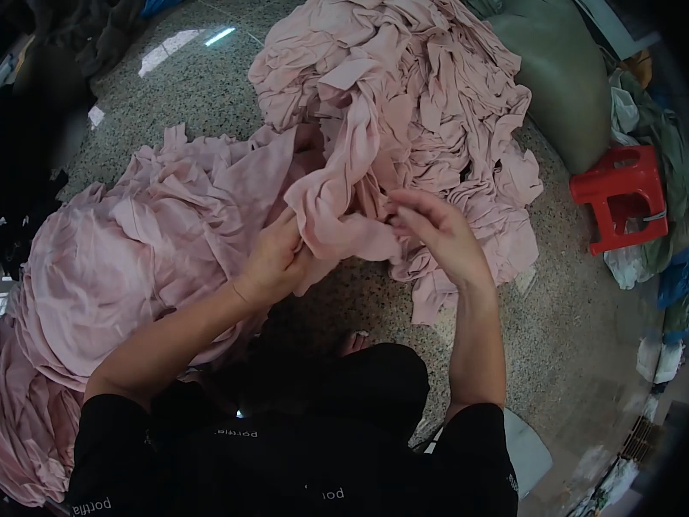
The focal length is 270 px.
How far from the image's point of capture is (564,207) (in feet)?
2.73

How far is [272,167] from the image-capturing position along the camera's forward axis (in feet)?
1.47

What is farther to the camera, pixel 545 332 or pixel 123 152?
pixel 545 332

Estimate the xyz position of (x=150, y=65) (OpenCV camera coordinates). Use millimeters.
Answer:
(-633, -660, 524)

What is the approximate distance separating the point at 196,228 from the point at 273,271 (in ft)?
0.53

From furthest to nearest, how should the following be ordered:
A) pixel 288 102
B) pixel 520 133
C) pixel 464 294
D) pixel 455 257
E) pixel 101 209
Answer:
pixel 520 133 > pixel 288 102 > pixel 101 209 > pixel 464 294 > pixel 455 257

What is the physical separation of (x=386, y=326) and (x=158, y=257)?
1.795ft

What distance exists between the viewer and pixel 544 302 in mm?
793

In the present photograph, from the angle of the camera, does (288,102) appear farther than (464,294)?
Yes

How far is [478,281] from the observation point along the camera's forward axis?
252 millimetres

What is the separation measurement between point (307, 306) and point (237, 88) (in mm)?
629

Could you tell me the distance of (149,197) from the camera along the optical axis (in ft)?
1.13

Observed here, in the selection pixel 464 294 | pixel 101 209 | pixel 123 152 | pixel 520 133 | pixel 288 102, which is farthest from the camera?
pixel 520 133

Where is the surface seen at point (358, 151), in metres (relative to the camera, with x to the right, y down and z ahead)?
(0.021, -0.144, 0.336)

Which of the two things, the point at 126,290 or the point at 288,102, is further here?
the point at 288,102

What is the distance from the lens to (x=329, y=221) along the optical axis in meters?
0.25

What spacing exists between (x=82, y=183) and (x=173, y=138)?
0.38 metres

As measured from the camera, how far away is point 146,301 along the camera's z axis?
11.31 inches

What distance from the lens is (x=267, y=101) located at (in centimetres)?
47.2

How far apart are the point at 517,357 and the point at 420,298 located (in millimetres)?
515

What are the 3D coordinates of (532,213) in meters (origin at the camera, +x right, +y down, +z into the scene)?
(0.691, -0.158, 0.778)

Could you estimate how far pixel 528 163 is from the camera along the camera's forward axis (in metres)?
0.66

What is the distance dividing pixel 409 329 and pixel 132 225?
2.156ft
